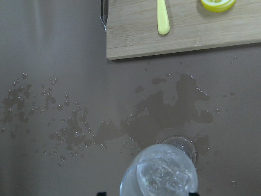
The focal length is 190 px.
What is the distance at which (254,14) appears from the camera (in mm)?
314

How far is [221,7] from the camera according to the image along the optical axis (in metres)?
0.319

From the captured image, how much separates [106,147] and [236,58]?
12.01 inches

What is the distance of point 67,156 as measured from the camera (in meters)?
0.439

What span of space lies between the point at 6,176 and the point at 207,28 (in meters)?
0.598

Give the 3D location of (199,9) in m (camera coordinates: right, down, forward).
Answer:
(0.125, -0.161, 0.346)

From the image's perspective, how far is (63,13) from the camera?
0.479 meters

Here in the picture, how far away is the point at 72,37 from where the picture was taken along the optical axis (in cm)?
46.2

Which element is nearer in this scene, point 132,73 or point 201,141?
point 201,141

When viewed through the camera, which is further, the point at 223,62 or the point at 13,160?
the point at 13,160

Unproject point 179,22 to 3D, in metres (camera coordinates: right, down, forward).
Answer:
(0.092, -0.141, 0.356)

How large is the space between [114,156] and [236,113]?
9.82 inches

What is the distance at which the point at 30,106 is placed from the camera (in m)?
0.491

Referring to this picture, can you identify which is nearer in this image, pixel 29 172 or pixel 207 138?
pixel 207 138

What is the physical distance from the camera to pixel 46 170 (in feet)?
1.496

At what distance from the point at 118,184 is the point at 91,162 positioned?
2.97 inches

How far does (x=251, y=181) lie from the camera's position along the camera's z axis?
309 millimetres
